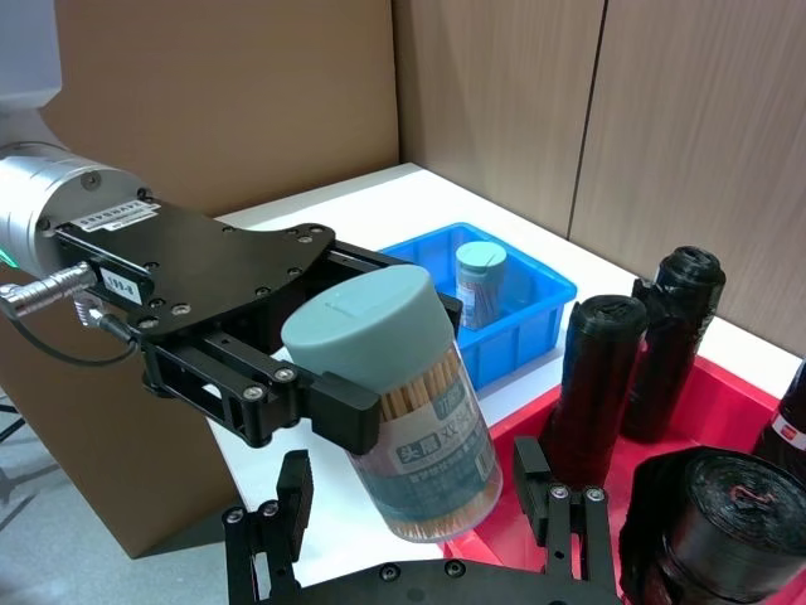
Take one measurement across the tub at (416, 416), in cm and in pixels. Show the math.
True size ≈ 9.0 cm
Edge pixels: (342, 281), (466, 529)
Apparent size = √((466 - 342)² + (529 - 281)²) = 277 px
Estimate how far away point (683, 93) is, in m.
0.477
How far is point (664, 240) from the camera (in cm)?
55.0
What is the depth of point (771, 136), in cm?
42.8
